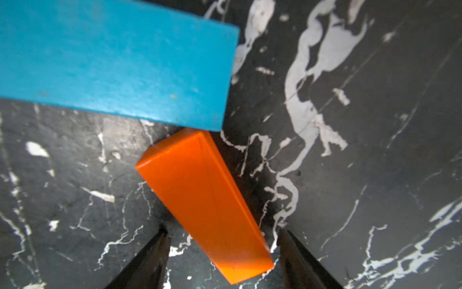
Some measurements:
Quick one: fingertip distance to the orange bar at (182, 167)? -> Roughly 5.8 centimeters
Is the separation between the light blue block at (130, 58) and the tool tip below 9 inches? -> Yes
